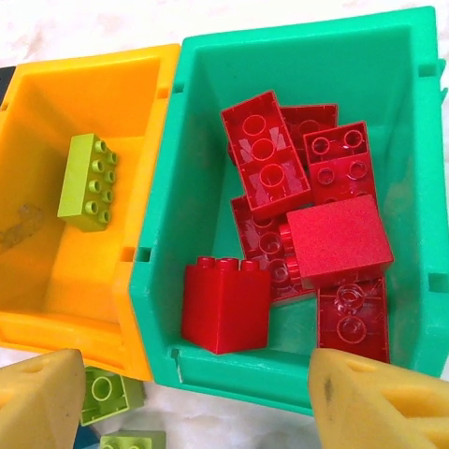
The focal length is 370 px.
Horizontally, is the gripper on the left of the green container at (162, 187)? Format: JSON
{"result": false}
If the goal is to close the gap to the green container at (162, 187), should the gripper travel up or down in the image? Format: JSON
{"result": "up"}
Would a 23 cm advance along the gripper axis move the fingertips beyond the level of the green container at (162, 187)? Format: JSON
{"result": true}
